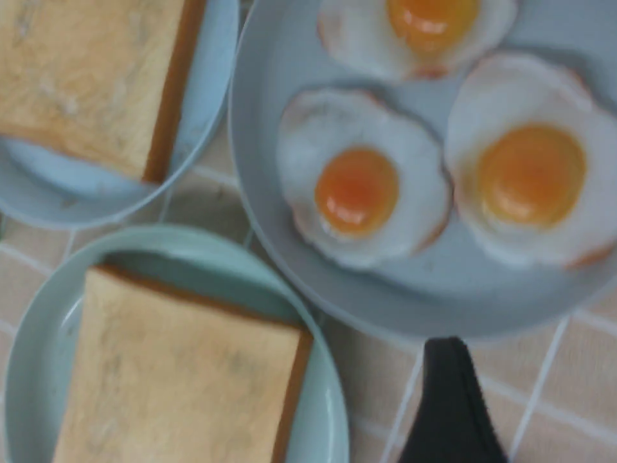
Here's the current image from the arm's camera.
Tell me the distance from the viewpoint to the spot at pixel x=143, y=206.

30.2 cm

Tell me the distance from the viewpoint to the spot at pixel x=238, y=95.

26.4 cm

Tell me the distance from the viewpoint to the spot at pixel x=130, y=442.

28.2 cm

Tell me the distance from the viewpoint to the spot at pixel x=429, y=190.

24.5 cm

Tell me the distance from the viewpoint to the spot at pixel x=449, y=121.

24.4 cm

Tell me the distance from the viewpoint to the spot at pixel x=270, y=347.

25.6 cm

